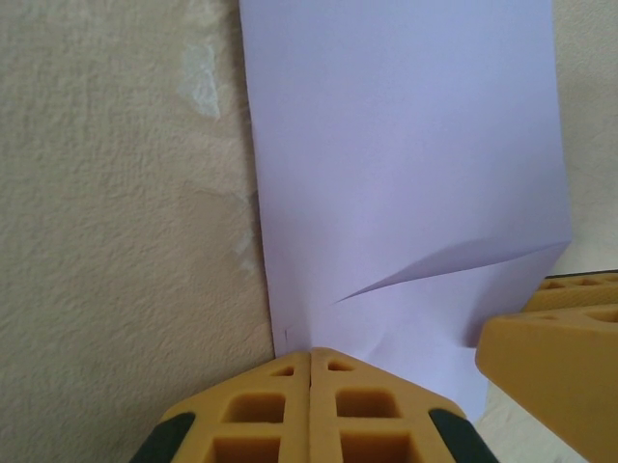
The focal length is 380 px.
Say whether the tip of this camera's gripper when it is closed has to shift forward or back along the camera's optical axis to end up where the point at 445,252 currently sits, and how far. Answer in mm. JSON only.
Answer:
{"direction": "forward", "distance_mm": 20}

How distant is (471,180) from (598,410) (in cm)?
6.5

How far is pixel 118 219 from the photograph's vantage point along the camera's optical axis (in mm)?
60

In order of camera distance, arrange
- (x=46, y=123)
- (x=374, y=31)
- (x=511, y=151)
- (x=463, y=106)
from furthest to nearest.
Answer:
1. (x=511, y=151)
2. (x=463, y=106)
3. (x=374, y=31)
4. (x=46, y=123)

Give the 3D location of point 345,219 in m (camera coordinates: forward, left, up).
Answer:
(0.088, -0.009, 0.002)

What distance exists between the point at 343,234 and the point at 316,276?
12 millimetres

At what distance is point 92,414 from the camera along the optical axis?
66 millimetres

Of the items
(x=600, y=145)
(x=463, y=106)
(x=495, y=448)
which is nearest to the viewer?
(x=463, y=106)

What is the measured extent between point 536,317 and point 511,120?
6.1 centimetres

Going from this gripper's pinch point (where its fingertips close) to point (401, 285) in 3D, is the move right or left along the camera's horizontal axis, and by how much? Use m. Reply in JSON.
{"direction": "right", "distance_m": 0.026}

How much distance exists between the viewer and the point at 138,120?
0.190ft

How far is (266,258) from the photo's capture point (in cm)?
7.8

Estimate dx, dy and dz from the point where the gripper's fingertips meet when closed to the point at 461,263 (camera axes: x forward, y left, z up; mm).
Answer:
(27, -49, 23)

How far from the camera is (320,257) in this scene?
87 mm

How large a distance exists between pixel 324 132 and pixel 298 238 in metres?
0.023

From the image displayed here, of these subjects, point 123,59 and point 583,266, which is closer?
point 123,59

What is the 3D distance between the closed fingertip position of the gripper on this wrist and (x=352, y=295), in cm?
2.1

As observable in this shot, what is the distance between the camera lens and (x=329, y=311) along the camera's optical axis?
0.093 m

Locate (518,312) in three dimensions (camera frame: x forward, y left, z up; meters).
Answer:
(0.117, -0.067, -0.026)

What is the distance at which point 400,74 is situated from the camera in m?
0.086

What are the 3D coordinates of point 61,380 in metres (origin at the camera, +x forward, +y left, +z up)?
(0.062, 0.040, -0.025)

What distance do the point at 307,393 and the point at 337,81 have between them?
6.1 cm

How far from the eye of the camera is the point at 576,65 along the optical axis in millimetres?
132

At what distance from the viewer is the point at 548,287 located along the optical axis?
0.418 ft

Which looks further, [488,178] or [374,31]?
[488,178]

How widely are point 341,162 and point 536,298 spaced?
82mm

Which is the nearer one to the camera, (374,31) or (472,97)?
(374,31)
